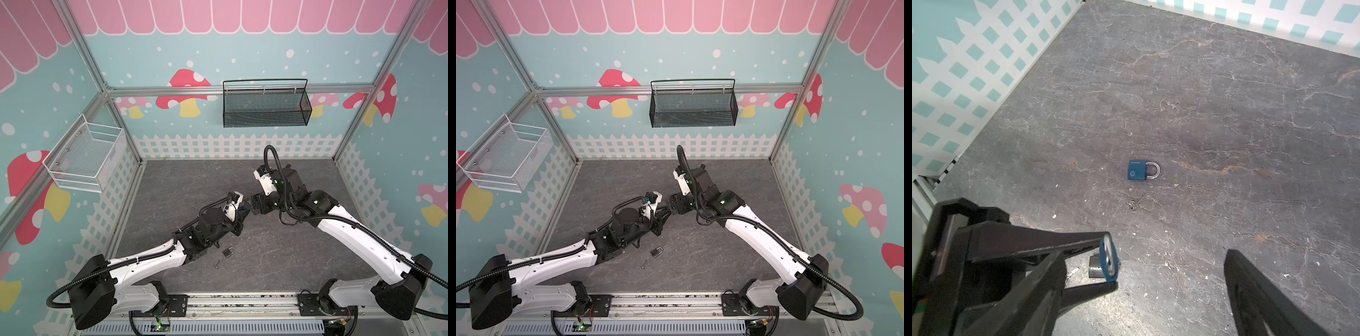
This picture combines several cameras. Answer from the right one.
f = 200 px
Q: Relative to the hand, does the loose key near (1136, 202) fall on the left or right? Tell me briefly.
A: For alignment with the loose key near (1136, 202), the direction of travel is left.
Q: Find the depth of the loose key near (1136, 202). Round it. Tell me briefly.
A: The loose key near (1136, 202) appears at a camera distance of 37 cm.
